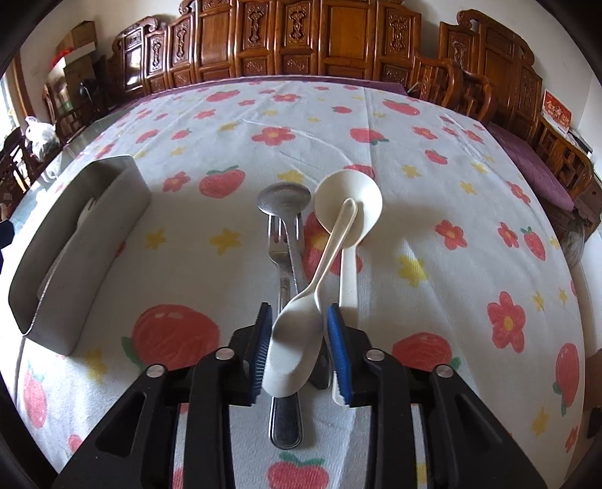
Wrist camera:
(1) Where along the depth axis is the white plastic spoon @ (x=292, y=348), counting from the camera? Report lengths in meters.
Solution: 0.118
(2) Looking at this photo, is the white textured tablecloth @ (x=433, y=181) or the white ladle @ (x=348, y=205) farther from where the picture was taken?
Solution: white textured tablecloth
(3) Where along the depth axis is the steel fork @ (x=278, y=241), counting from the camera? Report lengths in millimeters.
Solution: 175
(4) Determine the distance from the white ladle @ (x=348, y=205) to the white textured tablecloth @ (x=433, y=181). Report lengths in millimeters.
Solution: 133
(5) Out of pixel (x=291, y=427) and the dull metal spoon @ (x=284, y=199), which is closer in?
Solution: pixel (x=291, y=427)
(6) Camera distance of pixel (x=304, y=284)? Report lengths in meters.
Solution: 0.148
